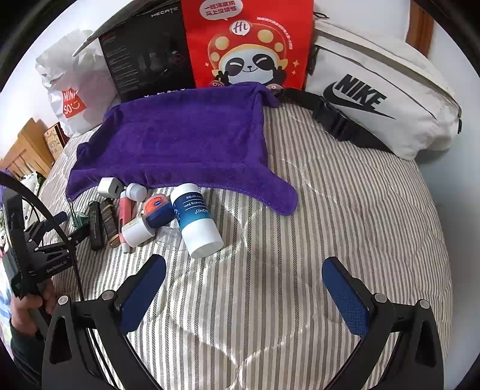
What's the blue-and-white bottle's width, in centimetres? Answer: 3.4 cm, roughly.
How much does the blue-and-white bottle measure along its longest side, in centimetres? Answer: Best guess, 8.0 cm.
Please determine how far apart the white Nike pouch @ (375, 99) and the red panda bag @ (248, 45) are. Use centimetres. Answer: My estimate is 24.1 cm.
ok so the blue-and-white bottle and the red panda bag, which one is further away from the camera in this shot Answer: The red panda bag, by depth.
How far away does the white Nike pouch sit from the point where this was shot, in centimetres? Answer: Close to 21.4 cm.
